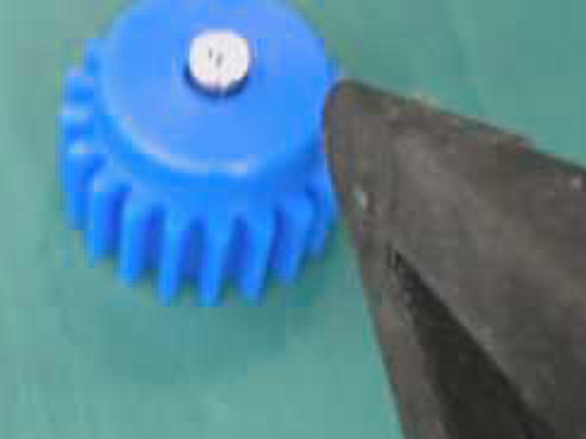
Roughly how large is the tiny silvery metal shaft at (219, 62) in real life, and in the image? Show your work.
True size ≈ 1.3 cm
Opposite edges: (188, 62), (250, 62)
Size in the image = 250 - 188 = 62 px
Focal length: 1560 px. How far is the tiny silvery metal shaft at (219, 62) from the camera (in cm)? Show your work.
Depth = focal length × true size / size in the image = 1560 × 1.3 / 62 = 32.7 cm
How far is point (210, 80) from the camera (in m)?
0.320
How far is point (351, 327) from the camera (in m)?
0.341
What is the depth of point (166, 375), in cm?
33.2
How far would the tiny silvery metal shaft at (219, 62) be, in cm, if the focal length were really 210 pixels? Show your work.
Depth = focal length × true size / size in the image = 210 × 1.3 / 62 = 4.4 cm
